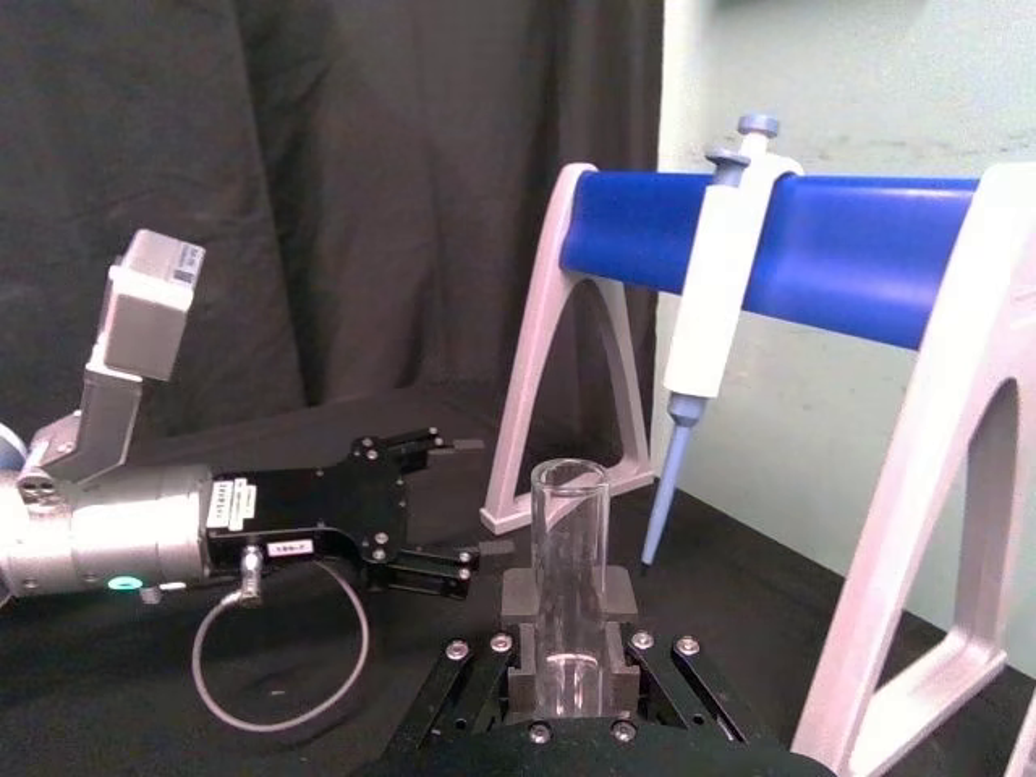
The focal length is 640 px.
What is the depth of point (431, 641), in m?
0.399
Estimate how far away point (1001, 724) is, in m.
0.340
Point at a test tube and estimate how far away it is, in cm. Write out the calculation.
Position in the image: (580, 590)
Opposite edges: (537, 589), (605, 587)
Size in the image = √((605 - 537)² + (589 - 587)²) = 68 px
Real size ≈ 1.5 cm
Depth = focal length × real size / size in the image = 640 × 1.5 / 68 = 14.1 cm
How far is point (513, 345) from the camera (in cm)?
85.4
